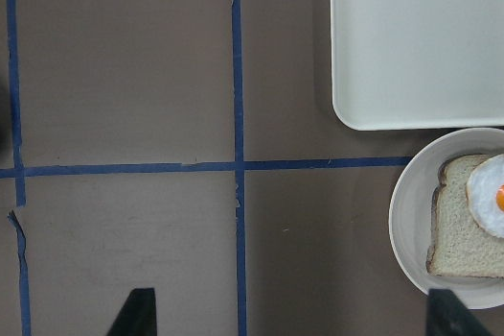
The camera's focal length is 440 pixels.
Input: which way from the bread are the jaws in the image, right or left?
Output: left
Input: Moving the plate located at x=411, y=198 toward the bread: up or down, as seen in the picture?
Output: down
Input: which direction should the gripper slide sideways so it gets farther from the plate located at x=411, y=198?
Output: left
